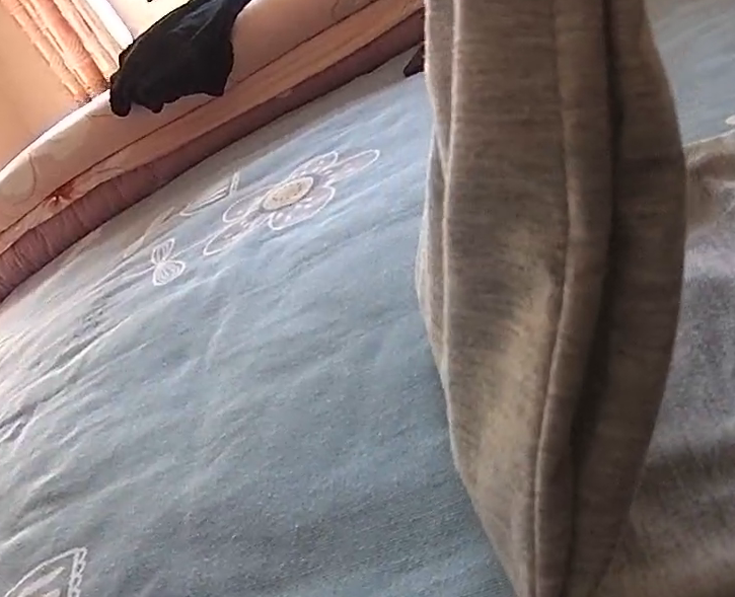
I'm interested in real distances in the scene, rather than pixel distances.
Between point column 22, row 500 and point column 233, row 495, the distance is 0.203m.
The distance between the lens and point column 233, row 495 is 0.316m.
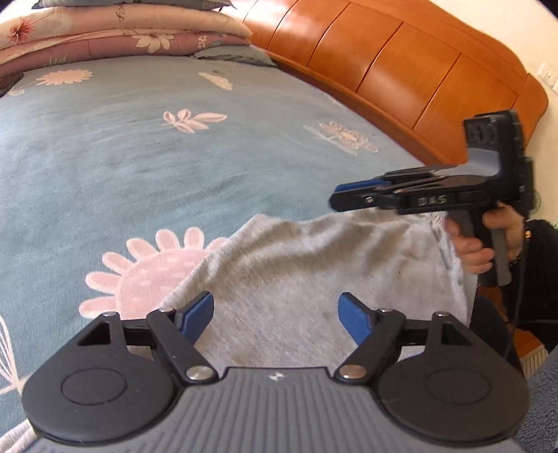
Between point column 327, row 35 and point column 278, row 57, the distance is 0.251m.
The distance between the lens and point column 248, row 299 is 0.186m.
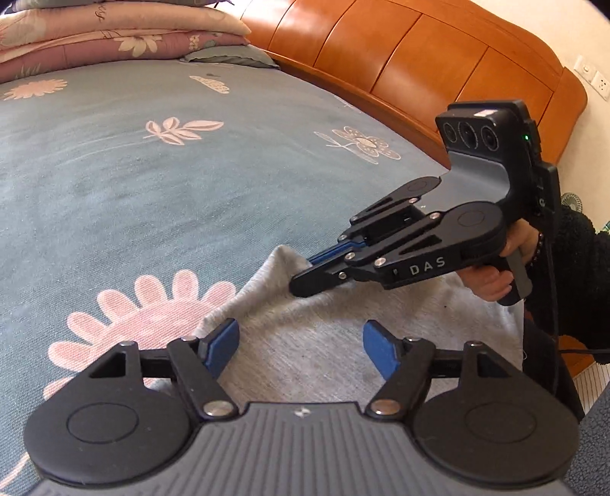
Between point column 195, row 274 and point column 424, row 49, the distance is 0.946m.
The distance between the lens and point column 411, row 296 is 0.235m.
